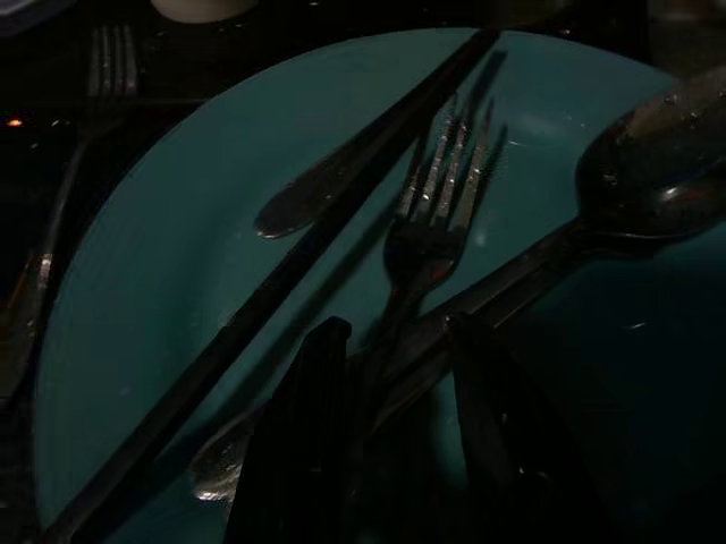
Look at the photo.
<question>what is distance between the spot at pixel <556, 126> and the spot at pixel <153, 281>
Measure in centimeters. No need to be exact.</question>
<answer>14cm.</answer>
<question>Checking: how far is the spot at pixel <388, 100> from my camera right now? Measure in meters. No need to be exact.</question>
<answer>0.17m.</answer>
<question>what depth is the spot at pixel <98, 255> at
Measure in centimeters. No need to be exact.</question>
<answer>14cm.</answer>
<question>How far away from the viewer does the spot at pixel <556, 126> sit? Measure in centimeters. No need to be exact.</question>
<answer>15cm.</answer>
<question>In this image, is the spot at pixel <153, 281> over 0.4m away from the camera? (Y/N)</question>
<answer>N.</answer>
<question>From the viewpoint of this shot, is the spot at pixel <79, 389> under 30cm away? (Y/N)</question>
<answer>Y.</answer>
